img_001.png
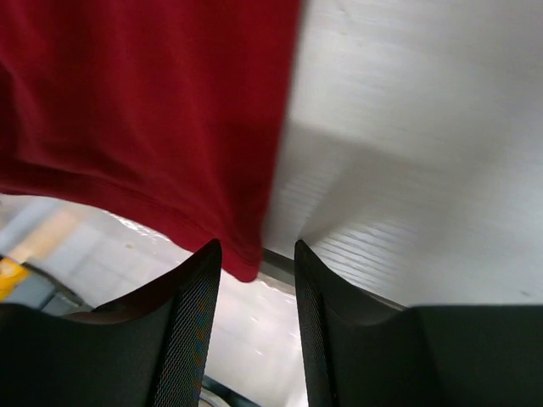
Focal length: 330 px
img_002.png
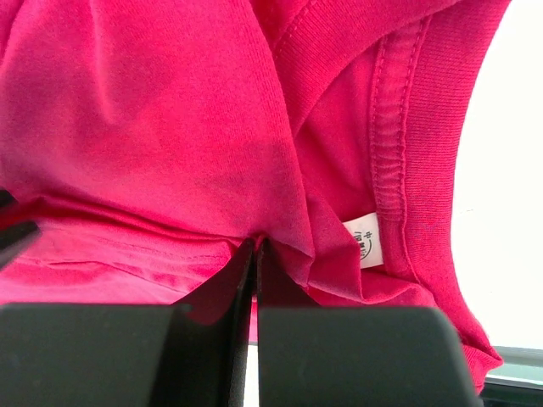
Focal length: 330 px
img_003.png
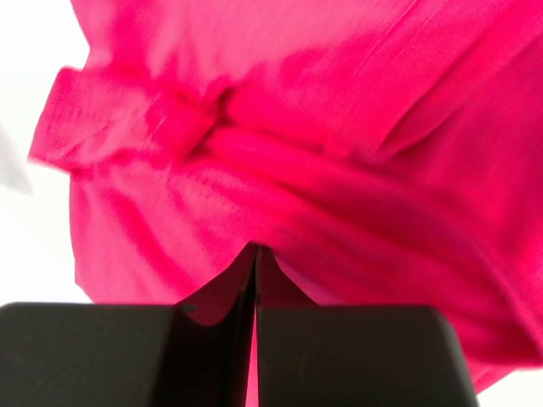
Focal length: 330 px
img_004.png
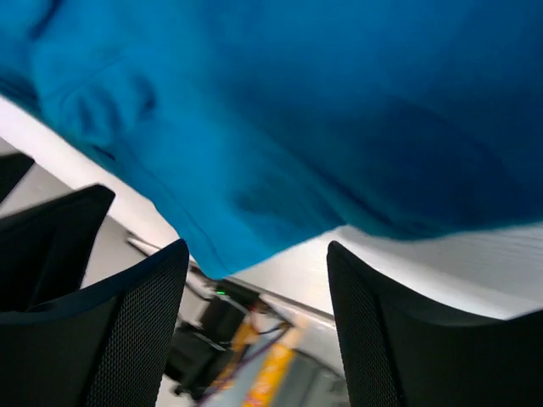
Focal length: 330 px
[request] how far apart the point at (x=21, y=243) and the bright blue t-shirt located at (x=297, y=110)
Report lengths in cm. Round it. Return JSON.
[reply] {"result_cm": 15}
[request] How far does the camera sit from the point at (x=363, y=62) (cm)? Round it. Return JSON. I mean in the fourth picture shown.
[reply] {"result_cm": 8}
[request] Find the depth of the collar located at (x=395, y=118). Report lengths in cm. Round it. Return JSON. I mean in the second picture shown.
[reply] {"result_cm": 10}
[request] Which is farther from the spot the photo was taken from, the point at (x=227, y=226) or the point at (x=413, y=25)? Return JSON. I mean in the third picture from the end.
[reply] {"result": "point at (x=227, y=226)"}
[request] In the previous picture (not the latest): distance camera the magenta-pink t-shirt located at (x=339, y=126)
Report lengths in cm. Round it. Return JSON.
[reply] {"result_cm": 11}
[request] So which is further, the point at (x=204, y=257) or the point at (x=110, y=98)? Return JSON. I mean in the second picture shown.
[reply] {"result": "point at (x=204, y=257)"}
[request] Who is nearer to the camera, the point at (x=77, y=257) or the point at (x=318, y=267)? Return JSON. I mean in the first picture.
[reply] {"result": "point at (x=318, y=267)"}
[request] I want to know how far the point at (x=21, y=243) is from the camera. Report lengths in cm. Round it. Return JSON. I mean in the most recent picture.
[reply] {"result_cm": 16}
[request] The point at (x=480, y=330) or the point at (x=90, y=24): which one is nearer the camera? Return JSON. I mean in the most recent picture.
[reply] {"result": "point at (x=480, y=330)"}
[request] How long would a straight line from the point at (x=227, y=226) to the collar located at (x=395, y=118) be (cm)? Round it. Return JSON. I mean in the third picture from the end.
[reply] {"result_cm": 8}
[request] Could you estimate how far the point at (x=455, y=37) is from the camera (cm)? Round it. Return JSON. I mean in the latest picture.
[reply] {"result_cm": 6}
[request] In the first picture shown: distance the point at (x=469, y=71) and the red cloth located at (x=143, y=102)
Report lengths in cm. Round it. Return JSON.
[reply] {"result_cm": 9}
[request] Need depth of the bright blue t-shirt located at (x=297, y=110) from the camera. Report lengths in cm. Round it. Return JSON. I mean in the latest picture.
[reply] {"result_cm": 10}
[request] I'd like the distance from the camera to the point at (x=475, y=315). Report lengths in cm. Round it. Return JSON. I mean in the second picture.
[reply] {"result_cm": 17}
